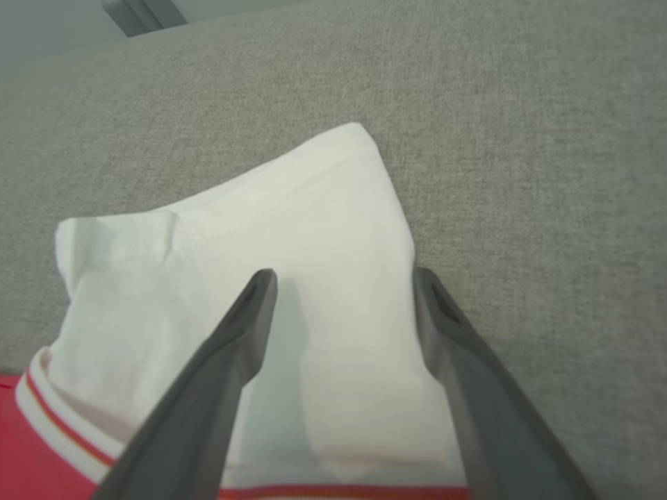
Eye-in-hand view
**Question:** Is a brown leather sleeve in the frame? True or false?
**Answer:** false

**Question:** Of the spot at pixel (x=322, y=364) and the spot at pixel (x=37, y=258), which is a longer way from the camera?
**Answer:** the spot at pixel (x=37, y=258)

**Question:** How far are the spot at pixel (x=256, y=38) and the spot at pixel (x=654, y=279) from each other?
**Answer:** 173 mm

